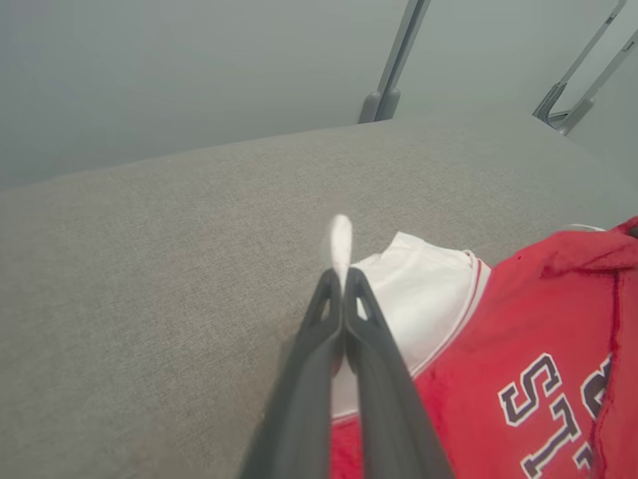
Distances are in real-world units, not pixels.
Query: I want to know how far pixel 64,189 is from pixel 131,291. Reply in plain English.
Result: The vector from pixel 64,189 to pixel 131,291 has a length of 11.7 cm.
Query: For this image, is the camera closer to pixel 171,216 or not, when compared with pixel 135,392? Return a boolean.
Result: False
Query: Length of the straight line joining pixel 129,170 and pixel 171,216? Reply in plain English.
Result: The distance of pixel 129,170 from pixel 171,216 is about 6.7 cm.
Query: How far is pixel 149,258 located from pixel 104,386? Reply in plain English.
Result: In the real scene, pixel 149,258 and pixel 104,386 are separated by 8.5 cm, point to point.
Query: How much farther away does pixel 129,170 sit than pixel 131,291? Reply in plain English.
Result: Relative to pixel 131,291, pixel 129,170 is further back by 7.9 cm.
